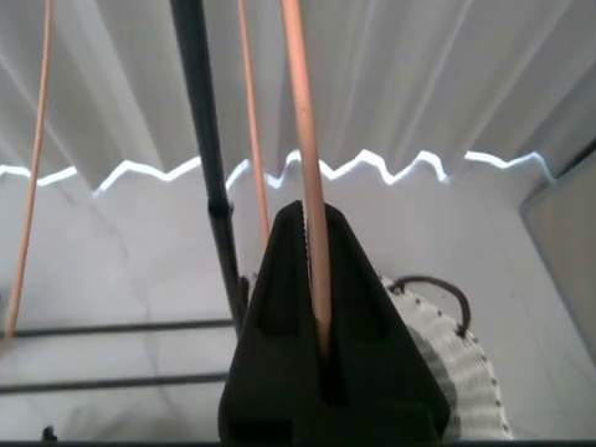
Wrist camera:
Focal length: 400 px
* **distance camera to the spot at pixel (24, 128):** 109.0 centimeters
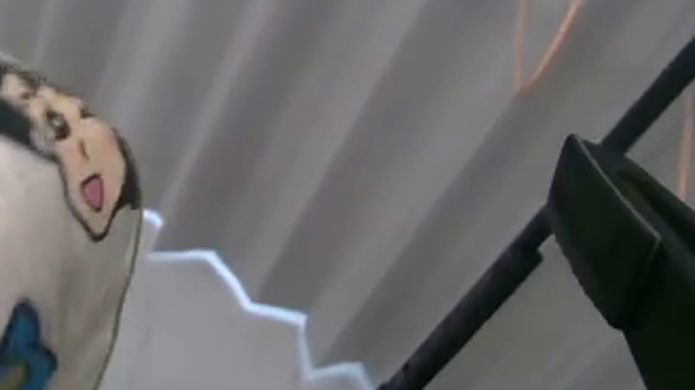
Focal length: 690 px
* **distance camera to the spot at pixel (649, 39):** 110.7 centimeters
